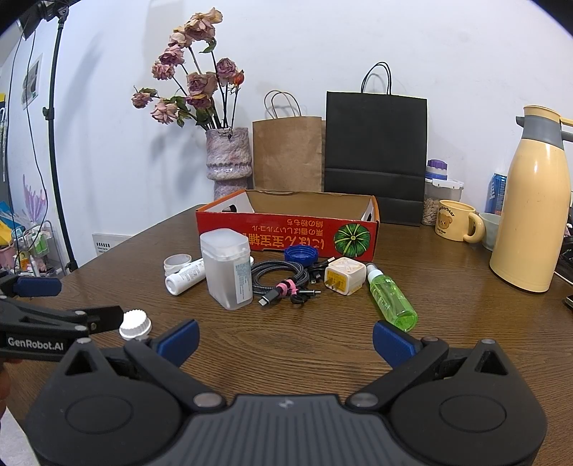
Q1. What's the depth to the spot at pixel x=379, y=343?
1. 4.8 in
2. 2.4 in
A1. 1

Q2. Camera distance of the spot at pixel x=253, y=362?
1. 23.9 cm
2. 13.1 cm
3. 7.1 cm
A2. 1

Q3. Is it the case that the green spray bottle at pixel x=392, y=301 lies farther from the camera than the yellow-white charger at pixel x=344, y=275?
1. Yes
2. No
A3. 2

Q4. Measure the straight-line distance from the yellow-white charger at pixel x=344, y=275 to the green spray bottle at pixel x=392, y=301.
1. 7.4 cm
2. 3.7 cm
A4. 1

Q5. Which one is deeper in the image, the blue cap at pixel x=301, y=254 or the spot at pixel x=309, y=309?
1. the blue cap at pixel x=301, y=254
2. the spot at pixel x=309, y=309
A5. 1

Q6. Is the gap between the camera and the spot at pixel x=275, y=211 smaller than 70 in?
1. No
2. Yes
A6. 2

